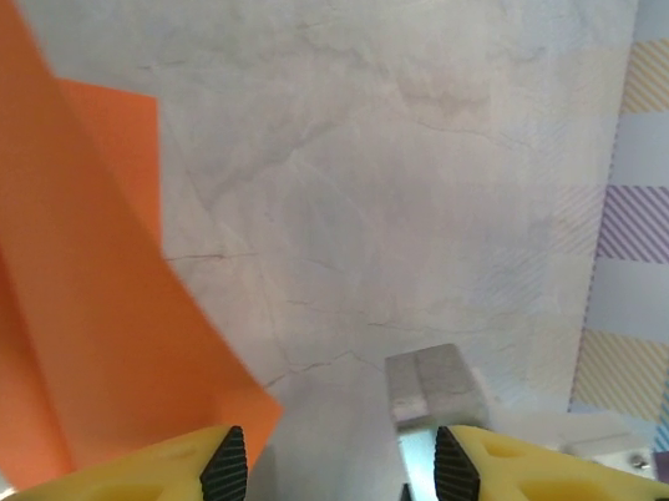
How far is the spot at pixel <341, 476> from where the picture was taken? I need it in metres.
0.220

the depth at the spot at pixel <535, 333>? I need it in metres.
0.402

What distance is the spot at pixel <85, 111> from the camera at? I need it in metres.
0.121

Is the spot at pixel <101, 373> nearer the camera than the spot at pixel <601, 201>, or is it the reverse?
spot at pixel <101, 373>

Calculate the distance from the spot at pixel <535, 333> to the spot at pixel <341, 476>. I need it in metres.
0.247

